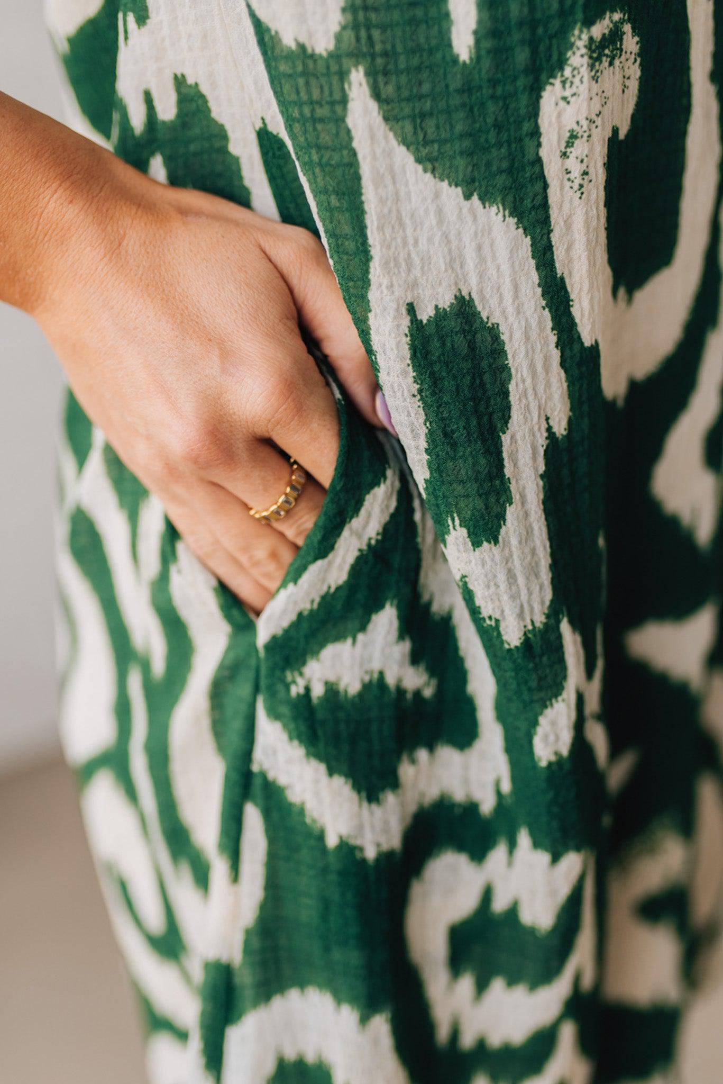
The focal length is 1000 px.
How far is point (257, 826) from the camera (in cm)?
31.4
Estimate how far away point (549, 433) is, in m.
0.280
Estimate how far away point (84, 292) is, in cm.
28.3
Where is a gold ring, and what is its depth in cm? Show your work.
Pixel: (284, 498)
Edge pixels: (262, 523), (304, 470)
Size in the image = √((304 − 262)² + (523 − 470)²) = 68 px
Physical size ≈ 2.0 cm
Depth = focal length × physical size ÷ size in the image = 1000 × 2.0 ÷ 68 = 29.4 cm
